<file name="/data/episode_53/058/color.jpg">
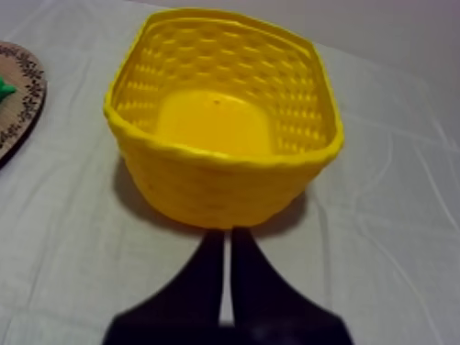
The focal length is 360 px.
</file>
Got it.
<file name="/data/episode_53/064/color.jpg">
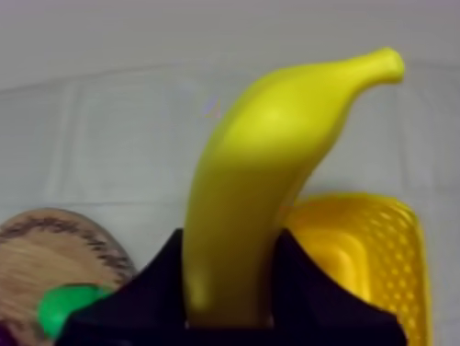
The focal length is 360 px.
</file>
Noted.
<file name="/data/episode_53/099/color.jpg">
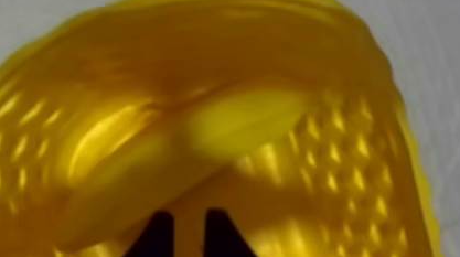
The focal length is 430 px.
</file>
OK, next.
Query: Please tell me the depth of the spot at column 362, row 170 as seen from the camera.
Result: 19.1 cm
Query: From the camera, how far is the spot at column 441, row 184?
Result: 26.3 cm
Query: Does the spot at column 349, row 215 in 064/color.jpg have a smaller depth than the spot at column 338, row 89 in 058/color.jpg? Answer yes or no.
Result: Yes
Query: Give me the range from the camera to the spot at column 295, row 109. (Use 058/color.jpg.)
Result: 37.3 cm
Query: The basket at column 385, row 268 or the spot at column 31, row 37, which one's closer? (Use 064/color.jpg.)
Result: The basket at column 385, row 268
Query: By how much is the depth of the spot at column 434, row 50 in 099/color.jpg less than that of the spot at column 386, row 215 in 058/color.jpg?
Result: 9.6 cm
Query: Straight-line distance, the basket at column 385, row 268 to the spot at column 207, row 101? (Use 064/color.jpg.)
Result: 30.9 cm
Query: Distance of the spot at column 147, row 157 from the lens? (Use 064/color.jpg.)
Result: 45.9 cm
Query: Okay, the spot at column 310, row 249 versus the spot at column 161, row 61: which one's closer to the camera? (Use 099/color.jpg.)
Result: The spot at column 161, row 61
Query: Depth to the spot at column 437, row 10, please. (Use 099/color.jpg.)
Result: 27.1 cm
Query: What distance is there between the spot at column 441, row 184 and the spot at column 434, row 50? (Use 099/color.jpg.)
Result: 9.1 cm
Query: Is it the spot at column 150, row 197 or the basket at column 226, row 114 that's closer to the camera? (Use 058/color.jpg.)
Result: The spot at column 150, row 197
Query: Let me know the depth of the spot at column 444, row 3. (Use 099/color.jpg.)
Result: 27.2 cm
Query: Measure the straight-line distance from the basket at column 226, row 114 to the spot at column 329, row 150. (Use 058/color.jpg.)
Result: 18.7 cm
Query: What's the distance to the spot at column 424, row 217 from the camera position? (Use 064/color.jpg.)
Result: 40.0 cm
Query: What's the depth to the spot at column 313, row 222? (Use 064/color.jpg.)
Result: 37.0 cm
